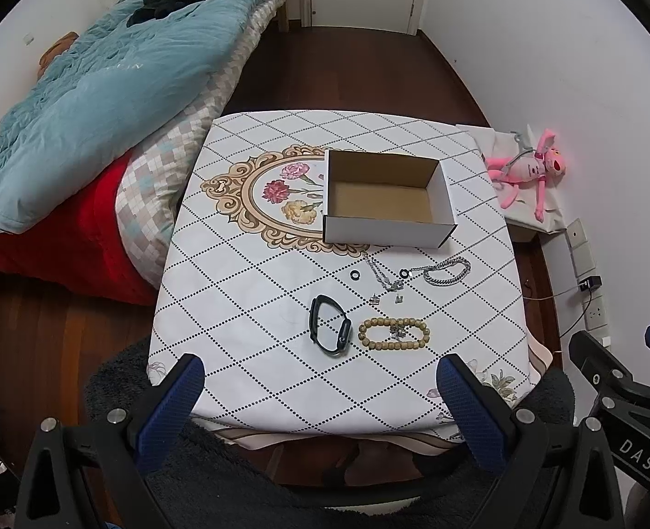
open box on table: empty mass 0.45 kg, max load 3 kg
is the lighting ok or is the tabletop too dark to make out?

The lighting is fine, and the tabletop is bright and easy to make out.

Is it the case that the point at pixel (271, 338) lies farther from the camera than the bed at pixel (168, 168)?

no

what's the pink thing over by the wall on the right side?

It's a pink stuffed toy with long limbs.

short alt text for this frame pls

Two black grippers with blue pads face a table holding an open box, a black wristband and some jewelry, with a bed to the left.

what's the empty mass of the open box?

The open box has an empty mass of 0.45 kg.

